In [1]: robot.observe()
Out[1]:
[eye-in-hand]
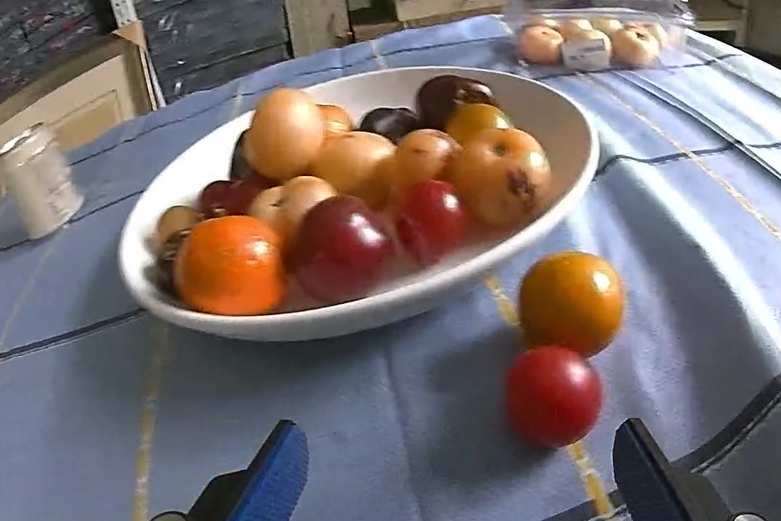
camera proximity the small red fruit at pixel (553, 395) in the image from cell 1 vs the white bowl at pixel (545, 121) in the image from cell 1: The small red fruit
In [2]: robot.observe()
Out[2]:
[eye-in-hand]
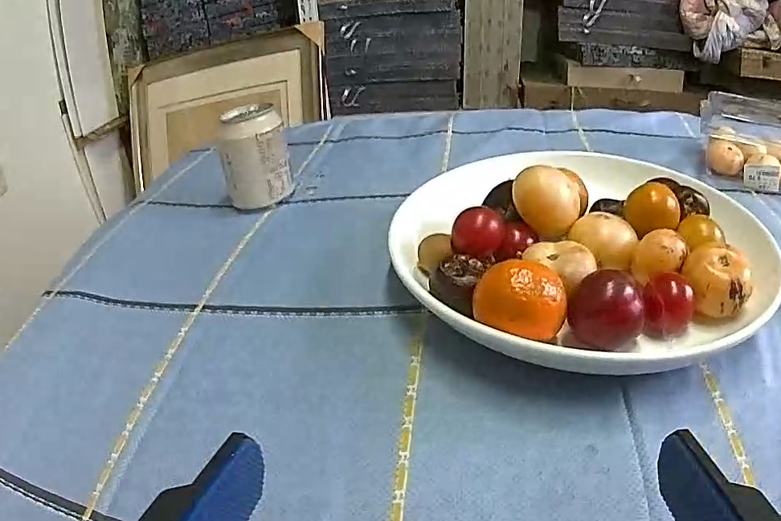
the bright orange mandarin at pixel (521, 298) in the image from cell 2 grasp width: 4.4 centimetres
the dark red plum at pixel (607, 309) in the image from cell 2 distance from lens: 22.8 centimetres
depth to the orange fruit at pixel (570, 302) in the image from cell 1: 15.3 centimetres
